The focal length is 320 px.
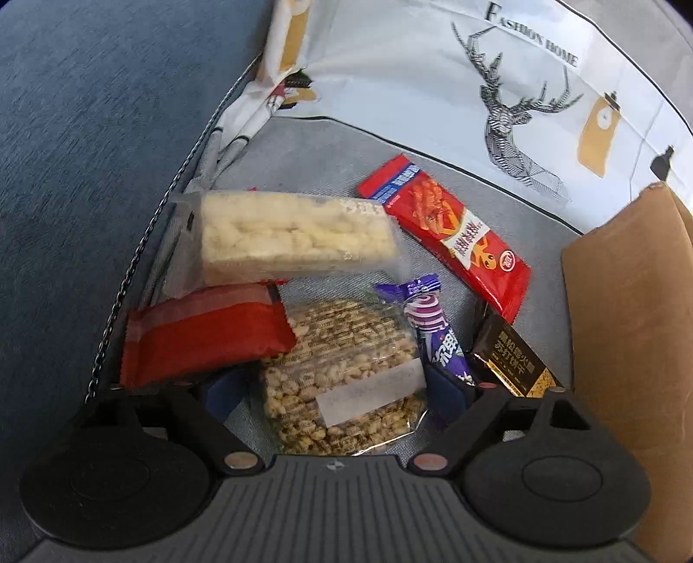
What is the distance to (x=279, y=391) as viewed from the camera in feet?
0.441

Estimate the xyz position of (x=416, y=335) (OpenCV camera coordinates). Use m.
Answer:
(0.042, 0.024, 0.165)

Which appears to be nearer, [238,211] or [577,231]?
[238,211]

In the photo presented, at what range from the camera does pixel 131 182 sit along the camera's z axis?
11.3cm

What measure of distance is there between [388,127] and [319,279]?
166 mm

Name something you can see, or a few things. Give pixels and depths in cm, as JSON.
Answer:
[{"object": "pale rice-cake block", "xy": [295, 234], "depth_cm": 15.4}, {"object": "deer-print cushion", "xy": [477, 87], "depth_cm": 28.1}, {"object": "purple wafer wrapper", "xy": [433, 334], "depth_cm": 16.7}, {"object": "blue cushion", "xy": [87, 130], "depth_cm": 7.3}, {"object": "dark red packet", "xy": [204, 338], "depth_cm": 13.1}]

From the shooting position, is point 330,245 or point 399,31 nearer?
point 330,245

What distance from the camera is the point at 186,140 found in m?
0.157

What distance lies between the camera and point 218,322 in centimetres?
13.6

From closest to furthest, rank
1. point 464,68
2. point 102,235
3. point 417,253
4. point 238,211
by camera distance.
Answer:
point 102,235 < point 238,211 < point 417,253 < point 464,68

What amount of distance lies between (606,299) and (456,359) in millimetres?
155

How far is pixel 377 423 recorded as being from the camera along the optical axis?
0.138 metres

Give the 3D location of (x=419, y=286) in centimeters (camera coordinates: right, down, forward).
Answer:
(4.7, -0.2, 18.4)

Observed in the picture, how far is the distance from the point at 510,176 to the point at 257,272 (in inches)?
10.66

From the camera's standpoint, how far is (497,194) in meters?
0.260

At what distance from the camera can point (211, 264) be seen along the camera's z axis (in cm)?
13.5

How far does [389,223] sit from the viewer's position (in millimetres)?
187

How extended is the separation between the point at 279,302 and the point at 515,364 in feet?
0.490
